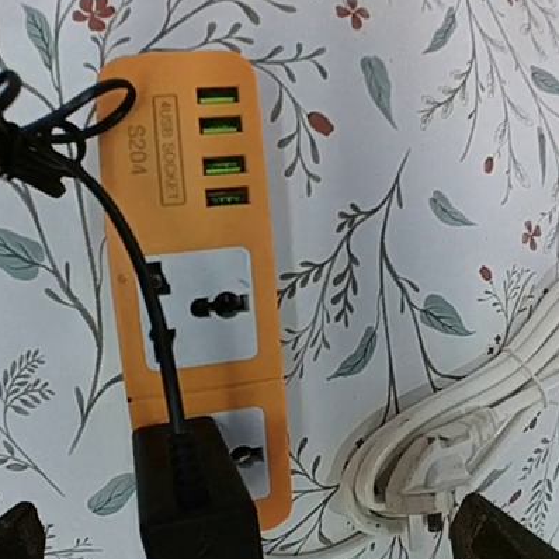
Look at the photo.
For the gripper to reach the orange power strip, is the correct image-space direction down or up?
Up.
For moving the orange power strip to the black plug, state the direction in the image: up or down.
Down.
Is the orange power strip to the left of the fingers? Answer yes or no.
Yes.
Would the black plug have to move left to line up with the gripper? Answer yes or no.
No.
